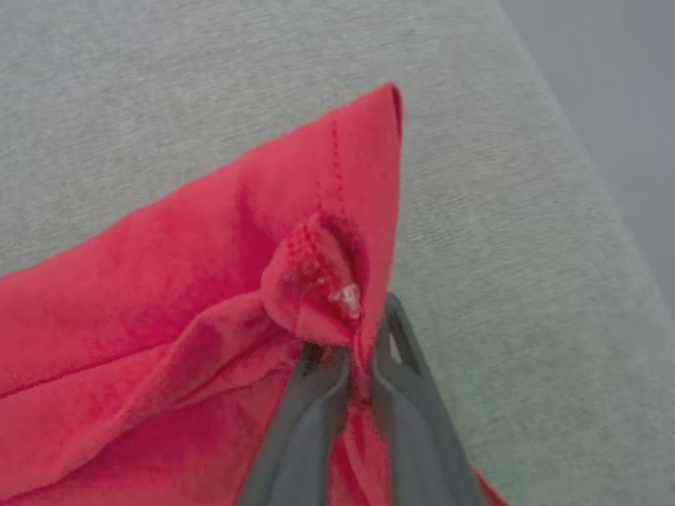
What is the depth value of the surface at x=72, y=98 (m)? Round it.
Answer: Approximately 0.21 meters.
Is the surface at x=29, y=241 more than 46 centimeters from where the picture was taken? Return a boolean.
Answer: False
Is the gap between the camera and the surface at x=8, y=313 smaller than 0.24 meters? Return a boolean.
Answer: True
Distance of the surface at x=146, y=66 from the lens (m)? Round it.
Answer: Approximately 0.22 meters.
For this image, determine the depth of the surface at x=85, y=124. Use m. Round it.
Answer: Approximately 0.21 meters.
